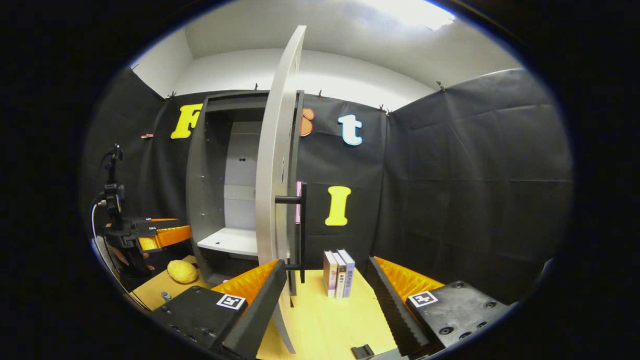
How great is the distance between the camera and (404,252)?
820mm

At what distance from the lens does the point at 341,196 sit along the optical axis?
105.9cm

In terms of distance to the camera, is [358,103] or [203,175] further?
[358,103]

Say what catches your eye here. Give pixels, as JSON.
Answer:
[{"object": "open cabinet door", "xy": [275, 166]}]

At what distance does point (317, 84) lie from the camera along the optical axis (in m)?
1.245

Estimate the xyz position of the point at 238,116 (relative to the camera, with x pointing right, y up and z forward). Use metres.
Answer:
(-0.352, 0.315, 0.613)

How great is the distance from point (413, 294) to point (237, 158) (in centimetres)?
83.6

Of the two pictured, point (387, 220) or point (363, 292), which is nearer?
point (363, 292)

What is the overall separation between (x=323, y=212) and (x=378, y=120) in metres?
0.898

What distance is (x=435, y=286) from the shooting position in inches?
2.63

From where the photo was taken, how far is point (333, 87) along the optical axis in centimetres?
125.8

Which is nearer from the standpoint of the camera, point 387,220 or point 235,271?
point 235,271

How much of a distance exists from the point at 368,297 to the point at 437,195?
65.3cm

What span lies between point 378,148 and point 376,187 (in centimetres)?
32.9

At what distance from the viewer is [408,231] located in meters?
0.843

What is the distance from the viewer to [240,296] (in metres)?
0.072

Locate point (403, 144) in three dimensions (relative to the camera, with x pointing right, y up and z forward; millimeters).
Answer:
(555, 273, 997)

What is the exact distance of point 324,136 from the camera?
1.064 metres
